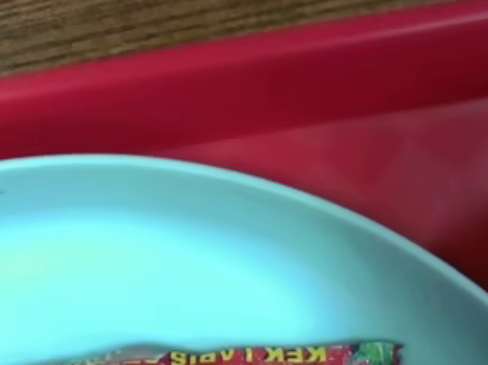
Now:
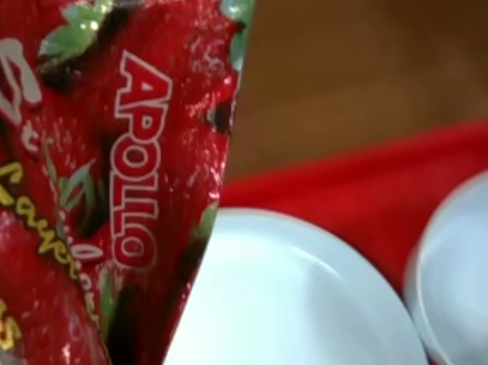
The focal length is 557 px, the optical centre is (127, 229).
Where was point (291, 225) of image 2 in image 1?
[331, 249]
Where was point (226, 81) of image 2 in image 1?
moved
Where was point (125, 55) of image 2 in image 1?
moved
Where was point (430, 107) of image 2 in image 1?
out of view
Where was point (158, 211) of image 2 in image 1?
moved
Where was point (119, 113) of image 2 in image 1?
moved
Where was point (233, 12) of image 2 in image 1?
moved
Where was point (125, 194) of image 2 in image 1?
moved
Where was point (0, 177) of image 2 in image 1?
moved
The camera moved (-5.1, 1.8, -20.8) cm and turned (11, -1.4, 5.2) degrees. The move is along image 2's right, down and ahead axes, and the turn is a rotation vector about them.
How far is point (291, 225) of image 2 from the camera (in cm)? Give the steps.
Same point in image 1: (331, 249)
Lens distortion: small
Corrected for the turn = (331, 249) rotated by (-11, 1.4, -5.2) degrees = (357, 339)
Parallax in y = 339 - 225 = 114 px
Pixels from centre = 339 - 229 = 110 px
Depth = (focal length × move down - pixels from centre × move ahead) / parallax = (557 × 1.8 - 110 × (-20.8)) / 114 = (1002.6 - (-2288)) / 114 = 3290.6 / 114 = 28.9 cm
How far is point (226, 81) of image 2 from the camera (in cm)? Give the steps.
Same point in image 1: it moved, so can't triangulate
Depth by eye ≈ 7.9 cm
